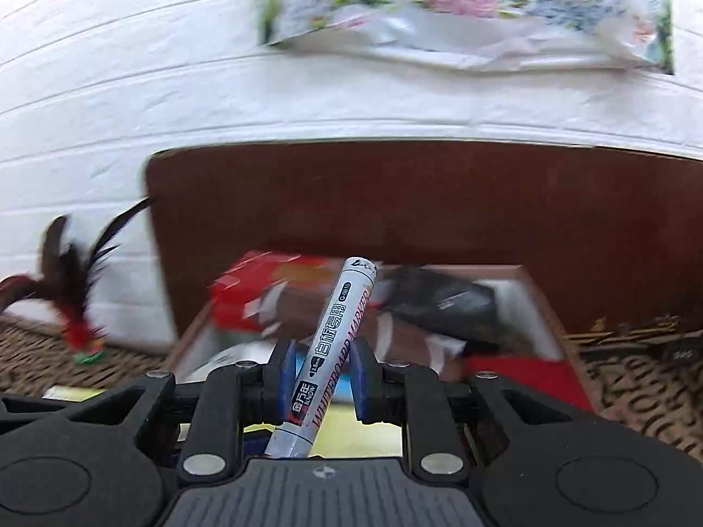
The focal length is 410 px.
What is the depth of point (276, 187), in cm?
41.9
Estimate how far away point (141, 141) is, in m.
0.437
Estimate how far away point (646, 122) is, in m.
0.348
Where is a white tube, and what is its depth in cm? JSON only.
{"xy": [293, 440], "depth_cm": 11.7}
